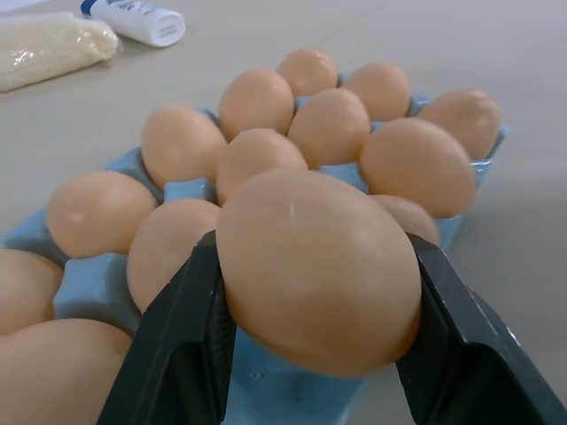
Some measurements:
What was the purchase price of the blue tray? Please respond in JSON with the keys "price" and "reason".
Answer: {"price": null, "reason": "The purchase price of the blue tray cannot be determined from the photograph."}
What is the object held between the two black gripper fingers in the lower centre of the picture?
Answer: An egg
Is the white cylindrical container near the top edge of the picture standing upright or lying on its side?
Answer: Lying on its side
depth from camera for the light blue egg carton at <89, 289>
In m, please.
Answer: It's 0.113 m away.
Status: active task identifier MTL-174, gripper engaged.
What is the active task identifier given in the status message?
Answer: The active task identifier is MTL-174.
